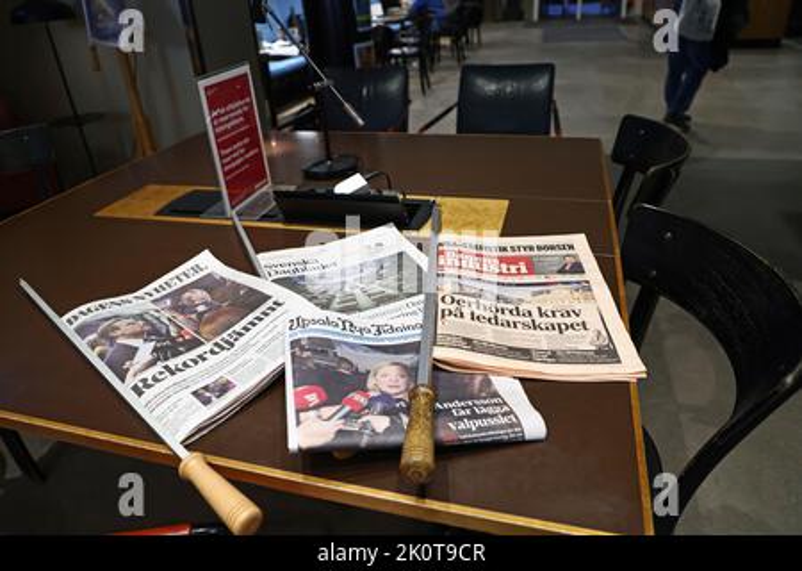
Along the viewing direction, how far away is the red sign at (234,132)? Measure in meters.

1.565 meters.

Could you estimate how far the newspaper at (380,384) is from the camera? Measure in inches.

38.5 inches.

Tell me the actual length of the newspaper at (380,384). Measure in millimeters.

355 millimeters.

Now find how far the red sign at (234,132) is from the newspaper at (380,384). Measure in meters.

0.822 meters.

